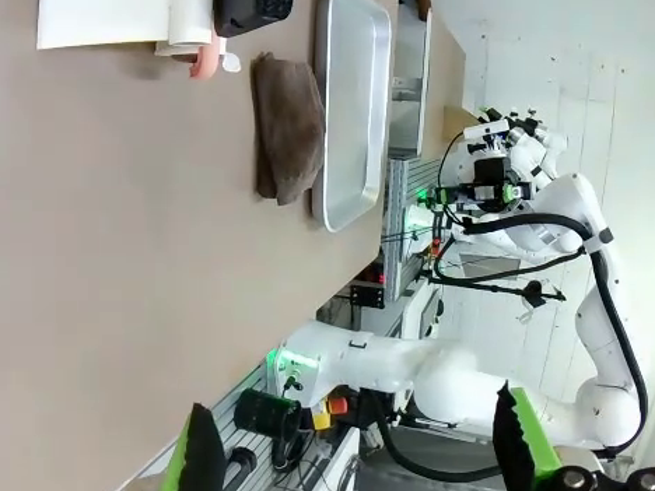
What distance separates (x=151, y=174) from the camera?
1.294 feet

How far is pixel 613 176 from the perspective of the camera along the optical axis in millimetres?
3336

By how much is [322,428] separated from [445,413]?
0.445 m

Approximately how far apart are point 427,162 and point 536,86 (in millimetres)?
1797

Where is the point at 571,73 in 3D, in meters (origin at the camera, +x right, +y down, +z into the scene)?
(1.820, -1.334, 3.375)

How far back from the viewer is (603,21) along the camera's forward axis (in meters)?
3.155

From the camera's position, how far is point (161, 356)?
1.429 feet

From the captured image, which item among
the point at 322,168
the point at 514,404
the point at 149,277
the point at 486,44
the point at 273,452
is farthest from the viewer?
the point at 486,44

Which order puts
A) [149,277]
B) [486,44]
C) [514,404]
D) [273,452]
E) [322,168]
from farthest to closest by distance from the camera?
[486,44]
[273,452]
[322,168]
[149,277]
[514,404]

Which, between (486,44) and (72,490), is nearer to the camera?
(72,490)

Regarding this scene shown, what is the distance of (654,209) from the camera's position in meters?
3.205

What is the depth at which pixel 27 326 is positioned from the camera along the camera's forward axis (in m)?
0.290

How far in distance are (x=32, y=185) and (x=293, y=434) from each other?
30.16 inches

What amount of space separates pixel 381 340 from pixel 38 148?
819 millimetres

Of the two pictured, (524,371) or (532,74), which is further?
(524,371)

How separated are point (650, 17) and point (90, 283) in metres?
4.044

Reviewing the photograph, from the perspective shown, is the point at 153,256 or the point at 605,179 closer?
the point at 153,256

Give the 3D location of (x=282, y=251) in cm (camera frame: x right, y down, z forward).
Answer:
(-5.9, 0.7, 65.1)

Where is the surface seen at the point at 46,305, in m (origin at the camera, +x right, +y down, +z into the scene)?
(-0.190, 0.037, 0.305)

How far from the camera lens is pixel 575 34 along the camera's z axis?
129.71 inches

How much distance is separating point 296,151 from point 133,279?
0.244 metres

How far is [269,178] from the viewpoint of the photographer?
574mm

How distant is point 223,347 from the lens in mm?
539
